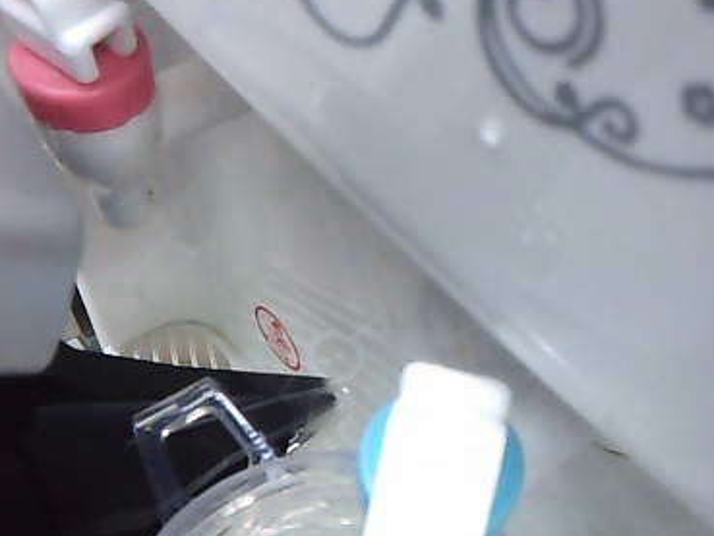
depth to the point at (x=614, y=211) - 7 cm
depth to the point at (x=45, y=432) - 17 cm
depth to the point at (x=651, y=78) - 6 cm
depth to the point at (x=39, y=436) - 17 cm
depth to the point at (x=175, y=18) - 12 cm
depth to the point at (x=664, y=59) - 6 cm
